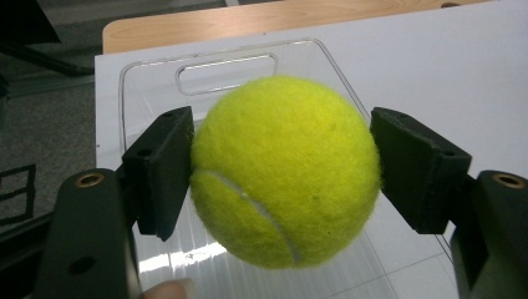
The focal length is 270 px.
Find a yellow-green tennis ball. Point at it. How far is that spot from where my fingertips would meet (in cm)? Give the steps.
Where the fingertips would meet: at (275, 137), depth ~ 10.8 cm
Yellow-green tennis ball: at (285, 171), depth ~ 8.2 cm
Ahead = object depth - fingertip depth = 8.2 - 10.8 = -2.6 cm
Right of the fingertips ~ 0.2 cm
Down from the fingertips ~ 1.1 cm
Distance = sqrt(ahead**2 + right**2 + down**2) = sqrt((-2.6)**2 + 0.2**2 + 1.1**2) = 2.8 cm
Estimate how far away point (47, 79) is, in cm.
116.3
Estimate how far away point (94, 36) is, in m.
1.35
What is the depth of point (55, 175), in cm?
93.5
